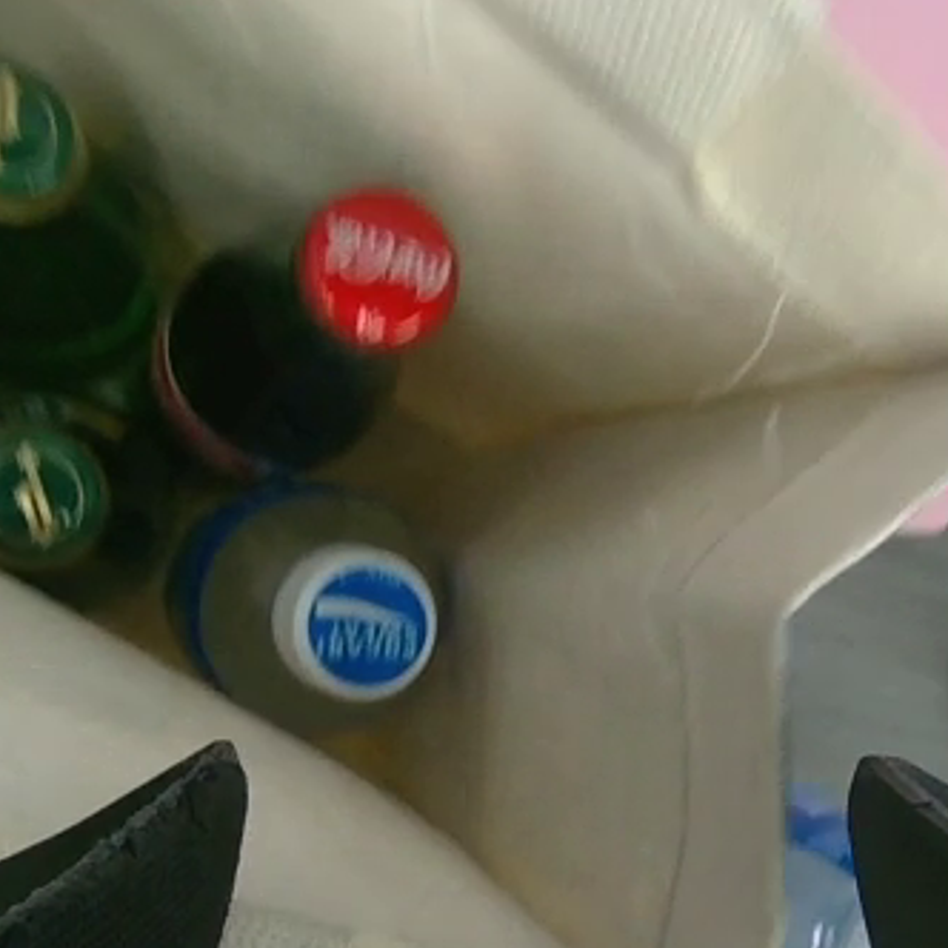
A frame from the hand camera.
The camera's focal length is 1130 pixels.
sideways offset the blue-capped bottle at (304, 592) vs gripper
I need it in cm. 5.1 centimetres left, approximately.
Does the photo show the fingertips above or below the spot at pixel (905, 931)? The fingertips appear above the spot at pixel (905, 931) in the photo.
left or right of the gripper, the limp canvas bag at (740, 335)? Right for the limp canvas bag at (740, 335).
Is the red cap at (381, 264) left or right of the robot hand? Left, judging by the image.
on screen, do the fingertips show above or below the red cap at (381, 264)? In the picture, the fingertips are below the red cap at (381, 264).
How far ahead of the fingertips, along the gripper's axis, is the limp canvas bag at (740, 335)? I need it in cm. 8.5 centimetres from the fingertips.
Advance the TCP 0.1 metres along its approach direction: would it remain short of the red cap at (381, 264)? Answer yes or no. No
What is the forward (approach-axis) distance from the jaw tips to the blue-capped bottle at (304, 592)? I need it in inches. Close to 2.6 inches.
